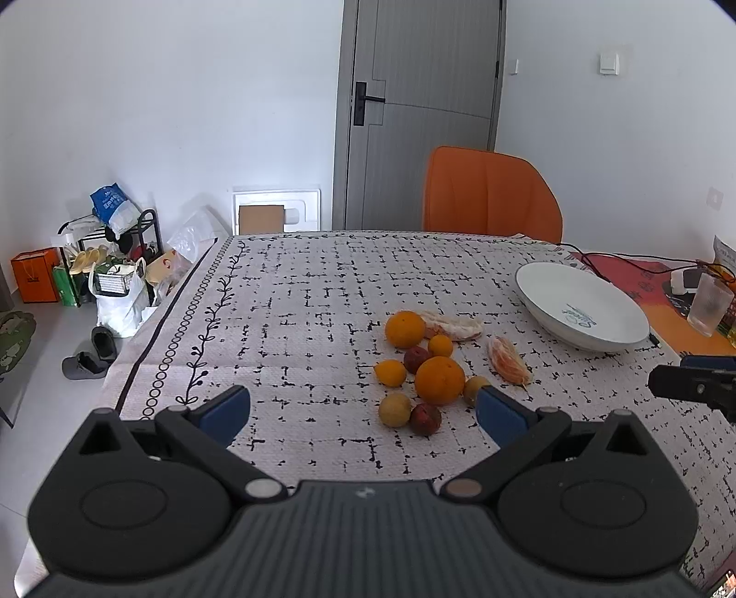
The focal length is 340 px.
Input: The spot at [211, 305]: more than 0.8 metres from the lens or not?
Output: No.
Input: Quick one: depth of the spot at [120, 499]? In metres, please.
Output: Roughly 0.05 metres.
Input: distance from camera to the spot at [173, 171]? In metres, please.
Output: Roughly 1.52 metres.
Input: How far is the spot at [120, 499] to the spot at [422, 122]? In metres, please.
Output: Roughly 1.87 metres.
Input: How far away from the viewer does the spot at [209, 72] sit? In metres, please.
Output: Roughly 1.28 metres.
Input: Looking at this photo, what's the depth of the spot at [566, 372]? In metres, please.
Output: Roughly 0.31 metres.
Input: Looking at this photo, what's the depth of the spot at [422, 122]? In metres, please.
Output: Roughly 1.59 metres.
